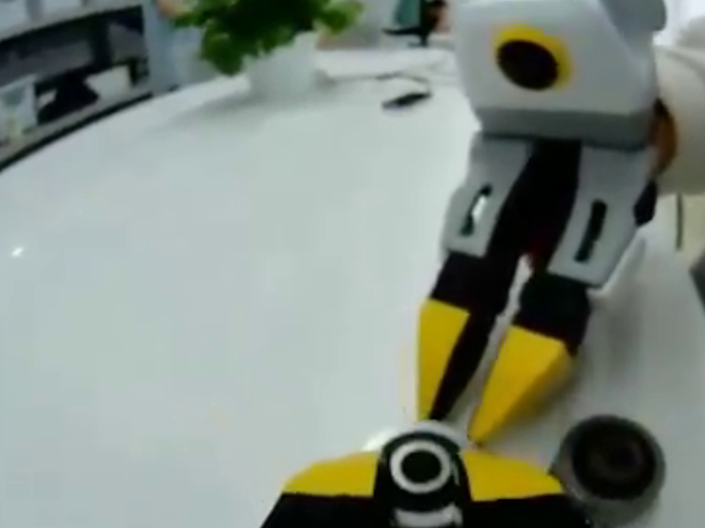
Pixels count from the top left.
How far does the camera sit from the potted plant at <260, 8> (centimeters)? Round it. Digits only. 62
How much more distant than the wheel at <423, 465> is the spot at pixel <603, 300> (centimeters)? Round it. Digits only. 8
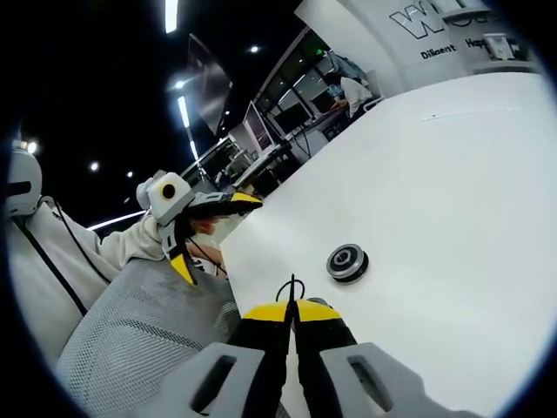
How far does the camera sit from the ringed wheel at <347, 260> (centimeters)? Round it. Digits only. 17
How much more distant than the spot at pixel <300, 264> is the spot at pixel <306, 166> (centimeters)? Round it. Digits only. 42
